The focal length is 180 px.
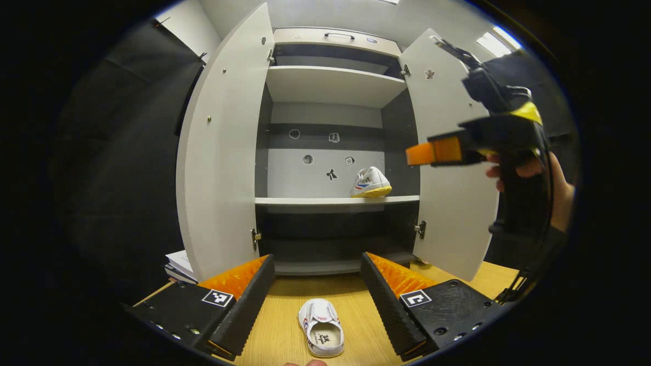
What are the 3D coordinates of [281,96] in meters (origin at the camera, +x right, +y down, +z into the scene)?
(-0.170, -0.384, 0.581)

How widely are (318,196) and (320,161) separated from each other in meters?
0.154

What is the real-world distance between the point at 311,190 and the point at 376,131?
0.391 metres

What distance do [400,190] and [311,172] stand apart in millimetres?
340

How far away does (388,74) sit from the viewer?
54.5 centimetres

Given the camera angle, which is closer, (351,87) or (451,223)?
(451,223)

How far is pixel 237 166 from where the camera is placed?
0.939 ft

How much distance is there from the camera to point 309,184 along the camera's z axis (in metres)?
0.662

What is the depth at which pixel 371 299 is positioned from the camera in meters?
0.361

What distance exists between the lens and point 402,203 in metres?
0.528

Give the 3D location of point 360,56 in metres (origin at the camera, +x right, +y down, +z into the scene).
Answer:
(0.137, -0.549, 0.480)

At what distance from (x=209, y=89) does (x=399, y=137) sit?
0.574 m

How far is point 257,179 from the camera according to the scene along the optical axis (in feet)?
1.588

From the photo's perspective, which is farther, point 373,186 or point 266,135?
point 266,135

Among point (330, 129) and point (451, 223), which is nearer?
point (451, 223)

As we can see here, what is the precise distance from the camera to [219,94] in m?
0.180

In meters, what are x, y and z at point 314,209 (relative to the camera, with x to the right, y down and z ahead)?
(-0.040, 0.111, 0.623)

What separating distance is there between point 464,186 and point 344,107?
569 mm

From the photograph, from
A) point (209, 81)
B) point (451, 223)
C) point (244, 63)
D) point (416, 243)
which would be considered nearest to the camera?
point (209, 81)

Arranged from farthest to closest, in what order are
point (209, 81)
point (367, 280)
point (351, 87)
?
1. point (351, 87)
2. point (209, 81)
3. point (367, 280)

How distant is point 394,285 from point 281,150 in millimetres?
637

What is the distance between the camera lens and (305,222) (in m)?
0.620

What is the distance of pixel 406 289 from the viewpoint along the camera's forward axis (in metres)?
0.079
